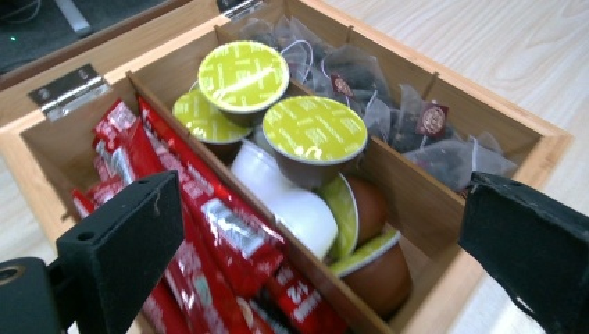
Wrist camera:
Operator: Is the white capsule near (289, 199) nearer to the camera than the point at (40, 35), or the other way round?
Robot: The white capsule near (289, 199)
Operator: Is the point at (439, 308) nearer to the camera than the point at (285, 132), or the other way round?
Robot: The point at (439, 308)
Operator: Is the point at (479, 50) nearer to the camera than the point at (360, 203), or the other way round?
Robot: The point at (360, 203)
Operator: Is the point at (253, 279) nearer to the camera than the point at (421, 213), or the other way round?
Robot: The point at (253, 279)
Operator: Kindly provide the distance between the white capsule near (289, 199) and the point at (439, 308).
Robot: Roughly 8.4 centimetres
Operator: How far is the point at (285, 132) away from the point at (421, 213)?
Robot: Roughly 9.1 centimetres
